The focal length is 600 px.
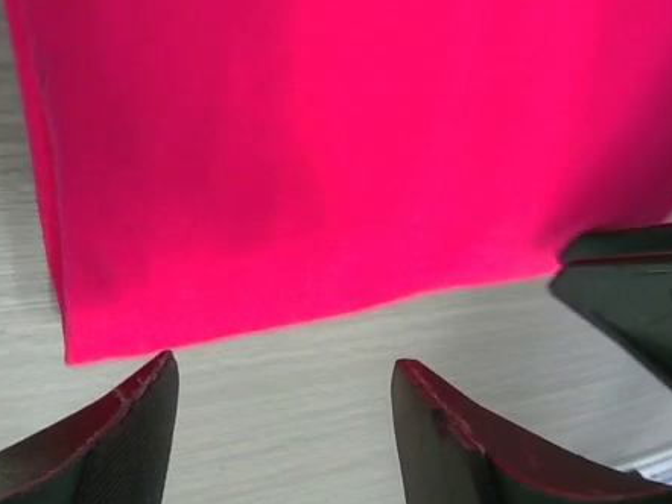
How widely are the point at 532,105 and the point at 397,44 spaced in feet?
0.208

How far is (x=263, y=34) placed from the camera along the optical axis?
0.519ft

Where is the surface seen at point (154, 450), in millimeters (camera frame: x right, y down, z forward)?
(-36, 39, 114)

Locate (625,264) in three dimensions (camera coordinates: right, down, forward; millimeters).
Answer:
(89, 4, 189)

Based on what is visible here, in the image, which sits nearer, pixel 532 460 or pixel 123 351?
pixel 532 460

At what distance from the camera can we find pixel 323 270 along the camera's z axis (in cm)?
21.4

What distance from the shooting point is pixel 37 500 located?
61 millimetres

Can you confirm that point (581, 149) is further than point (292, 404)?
No

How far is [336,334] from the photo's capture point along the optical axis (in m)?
0.257

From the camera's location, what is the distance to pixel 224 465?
27.2 cm

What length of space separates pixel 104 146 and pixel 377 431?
220 mm

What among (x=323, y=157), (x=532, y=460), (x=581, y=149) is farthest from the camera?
(x=581, y=149)

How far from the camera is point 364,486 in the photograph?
0.345 m

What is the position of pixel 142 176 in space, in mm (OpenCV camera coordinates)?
(-54, -21, 166)

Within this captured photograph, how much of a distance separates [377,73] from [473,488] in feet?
0.427

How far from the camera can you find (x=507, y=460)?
0.262 feet

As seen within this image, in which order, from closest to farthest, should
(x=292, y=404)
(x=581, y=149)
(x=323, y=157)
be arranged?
(x=323, y=157)
(x=581, y=149)
(x=292, y=404)

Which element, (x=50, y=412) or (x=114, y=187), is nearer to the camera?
(x=114, y=187)

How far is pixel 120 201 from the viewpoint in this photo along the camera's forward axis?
0.548 feet

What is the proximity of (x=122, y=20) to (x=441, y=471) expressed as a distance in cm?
12.2

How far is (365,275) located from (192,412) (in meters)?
0.093

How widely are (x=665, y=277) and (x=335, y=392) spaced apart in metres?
0.151

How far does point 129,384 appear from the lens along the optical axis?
0.115 m
